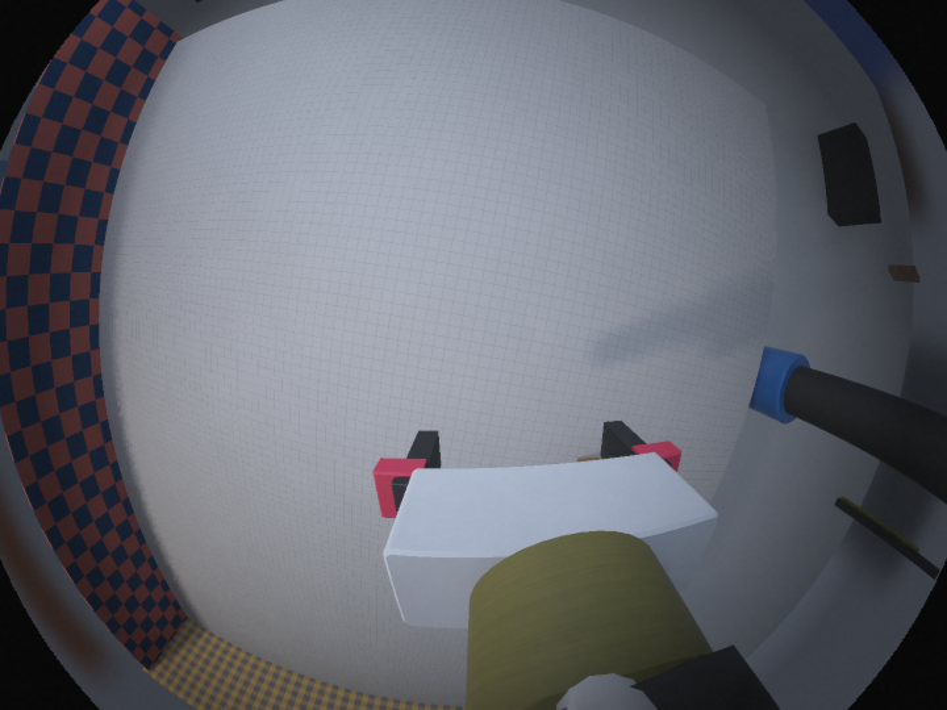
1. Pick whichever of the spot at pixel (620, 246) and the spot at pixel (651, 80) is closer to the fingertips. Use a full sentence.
Measured against the spot at pixel (620, 246) and the spot at pixel (651, 80), the gripper tips sit closer to the spot at pixel (620, 246).
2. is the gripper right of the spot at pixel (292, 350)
Yes
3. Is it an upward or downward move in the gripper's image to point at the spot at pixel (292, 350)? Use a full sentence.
In the gripper's camera frame, the direction toward the spot at pixel (292, 350) is up.
